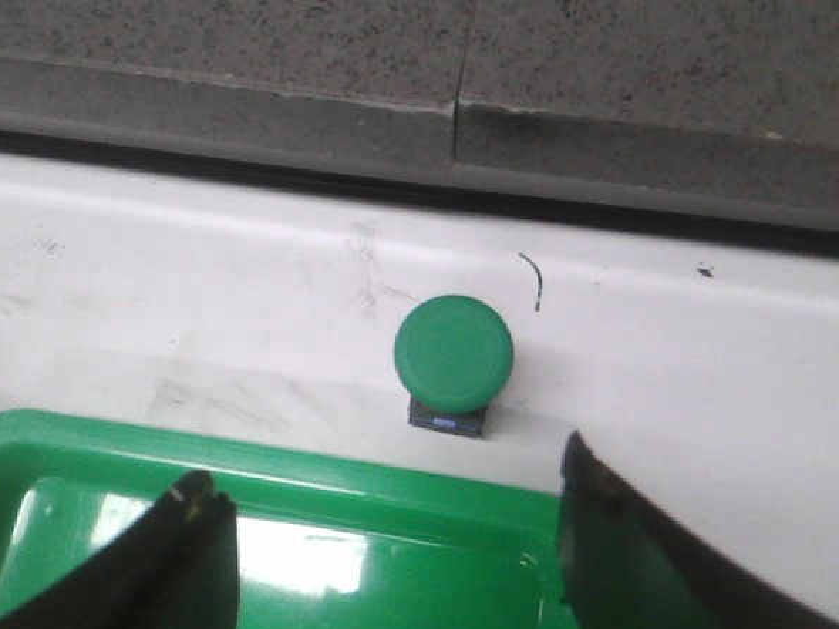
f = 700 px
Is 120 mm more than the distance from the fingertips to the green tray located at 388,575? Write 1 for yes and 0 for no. 0
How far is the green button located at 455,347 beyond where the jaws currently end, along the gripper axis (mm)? 106
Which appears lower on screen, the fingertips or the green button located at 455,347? the fingertips
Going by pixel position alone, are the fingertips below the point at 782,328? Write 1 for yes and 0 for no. 1
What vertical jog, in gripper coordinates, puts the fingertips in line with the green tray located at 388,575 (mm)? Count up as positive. -115
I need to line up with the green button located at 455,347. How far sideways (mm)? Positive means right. 20
